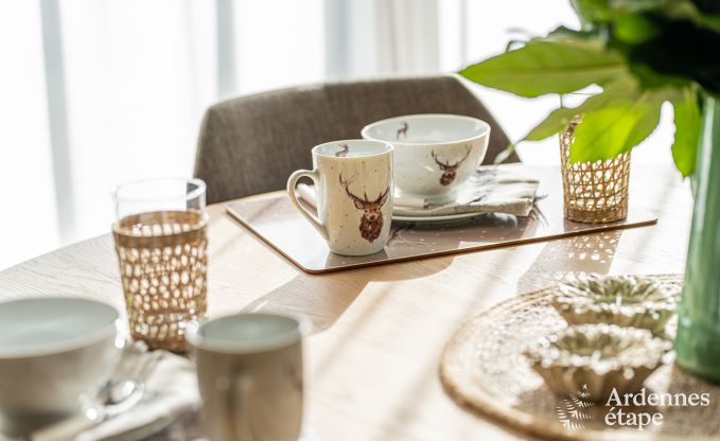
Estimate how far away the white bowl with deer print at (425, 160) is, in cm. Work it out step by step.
Endpoints: (360, 134), (490, 134)
True size ≈ 16.2 cm
Apparent size = 490 - 360 = 130 px
Focal length ≈ 960 px
Distance from the camera = focal length · true size / apparent size = 960 · 16.2 / 130 = 119.6 cm
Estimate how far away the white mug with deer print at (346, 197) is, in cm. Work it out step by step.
Endpoints: (344, 139), (343, 256)
True size ≈ 13.0 cm
Apparent size = √((344 - 343)² + (256 - 139)²) = 117 px
Distance from the camera = focal length · true size / apparent size = 960 · 13.0 / 117 = 106.7 cm
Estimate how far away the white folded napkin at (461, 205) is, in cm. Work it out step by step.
Endpoints: (301, 199), (539, 187)
True size ≈ 30.1 cm
Apparent size = √((539 - 301)² + (199 - 187)²) = 238 px
Distance from the camera = focal length · true size / apparent size = 960 · 30.1 / 238 = 121.4 cm
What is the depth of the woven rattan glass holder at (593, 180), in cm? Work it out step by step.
Endpoints: (578, 119), (578, 222)
True size ≈ 12.7 cm
Apparent size = 222 - 119 = 103 px
Distance from the camera = focal length · true size / apparent size = 960 · 12.7 / 103 = 118.4 cm
